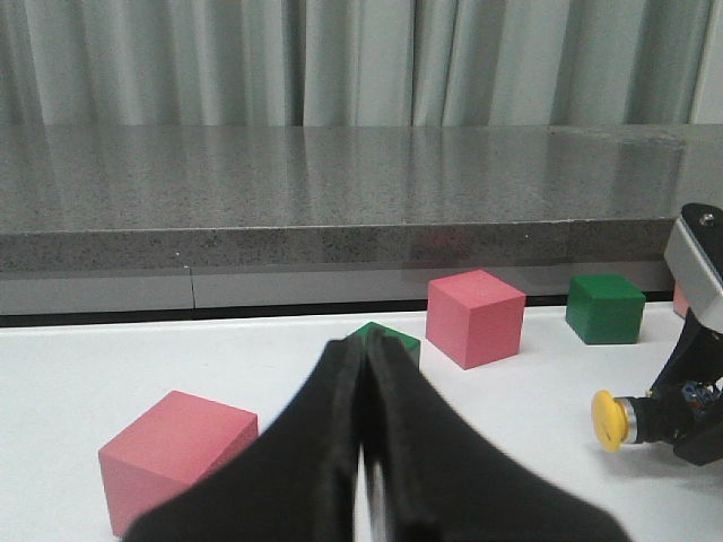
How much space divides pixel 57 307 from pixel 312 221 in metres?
0.251

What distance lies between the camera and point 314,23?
1.024 m

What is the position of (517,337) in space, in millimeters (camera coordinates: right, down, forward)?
(134, 77, 482)

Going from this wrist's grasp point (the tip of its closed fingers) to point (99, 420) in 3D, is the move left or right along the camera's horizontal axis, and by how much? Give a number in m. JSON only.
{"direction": "left", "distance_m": 0.188}

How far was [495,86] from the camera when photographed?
3.781ft

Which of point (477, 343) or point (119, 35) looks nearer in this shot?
point (477, 343)

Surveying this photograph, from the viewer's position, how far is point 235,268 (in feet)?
1.725

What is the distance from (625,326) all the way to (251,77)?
0.824 meters

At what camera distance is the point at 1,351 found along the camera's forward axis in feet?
1.585

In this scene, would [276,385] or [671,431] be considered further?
[276,385]

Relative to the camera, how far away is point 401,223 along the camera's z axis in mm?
526

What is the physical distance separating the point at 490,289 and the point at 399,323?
4.05 inches

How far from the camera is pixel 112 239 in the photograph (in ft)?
1.639

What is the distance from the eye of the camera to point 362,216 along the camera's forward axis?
0.546 metres

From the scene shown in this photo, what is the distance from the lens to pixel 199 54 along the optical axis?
40.32 inches

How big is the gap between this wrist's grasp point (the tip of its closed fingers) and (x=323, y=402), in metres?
0.033

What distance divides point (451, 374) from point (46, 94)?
0.922 meters

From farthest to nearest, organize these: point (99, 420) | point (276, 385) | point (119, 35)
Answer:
point (119, 35)
point (276, 385)
point (99, 420)

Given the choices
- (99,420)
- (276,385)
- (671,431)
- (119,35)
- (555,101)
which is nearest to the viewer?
(671,431)

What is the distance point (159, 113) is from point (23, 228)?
0.617m

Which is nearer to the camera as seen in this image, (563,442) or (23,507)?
(23,507)

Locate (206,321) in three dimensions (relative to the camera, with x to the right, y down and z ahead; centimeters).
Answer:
(-15.1, 7.0, 53.9)

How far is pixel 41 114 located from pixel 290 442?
1158 millimetres

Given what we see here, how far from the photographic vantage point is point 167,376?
45.6 cm

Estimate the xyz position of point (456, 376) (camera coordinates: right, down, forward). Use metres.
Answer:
(0.078, 0.106, 0.460)

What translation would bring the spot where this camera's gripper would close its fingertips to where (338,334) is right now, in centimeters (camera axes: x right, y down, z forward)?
(-2.2, 4.8, 40.3)

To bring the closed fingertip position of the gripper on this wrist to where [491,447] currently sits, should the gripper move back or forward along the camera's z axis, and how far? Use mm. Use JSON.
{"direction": "back", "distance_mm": 44}
